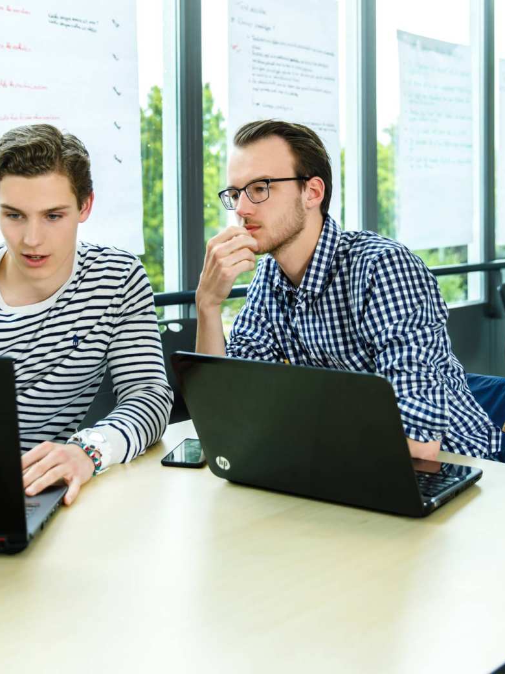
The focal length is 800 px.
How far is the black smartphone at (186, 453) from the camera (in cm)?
148.2
